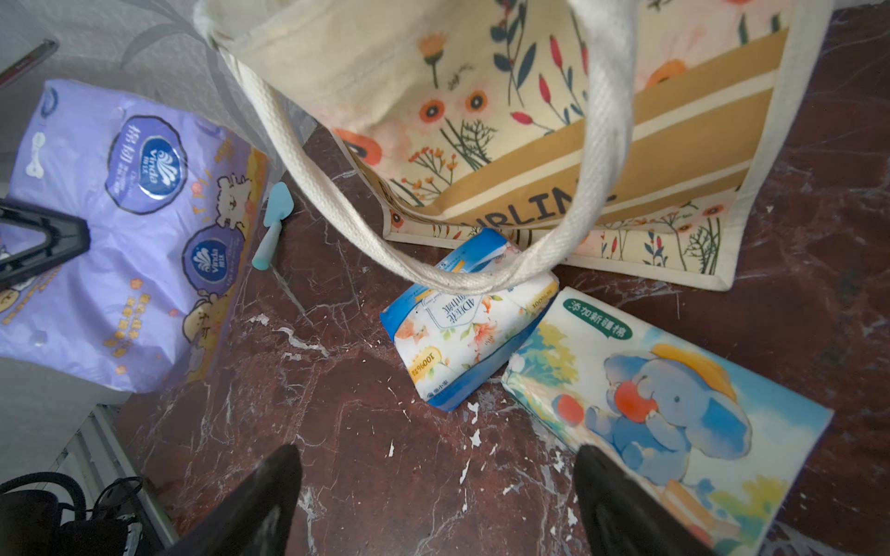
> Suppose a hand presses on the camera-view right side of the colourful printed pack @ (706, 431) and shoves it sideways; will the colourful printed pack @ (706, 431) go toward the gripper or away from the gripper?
toward the gripper
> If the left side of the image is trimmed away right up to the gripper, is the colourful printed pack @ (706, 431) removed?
no
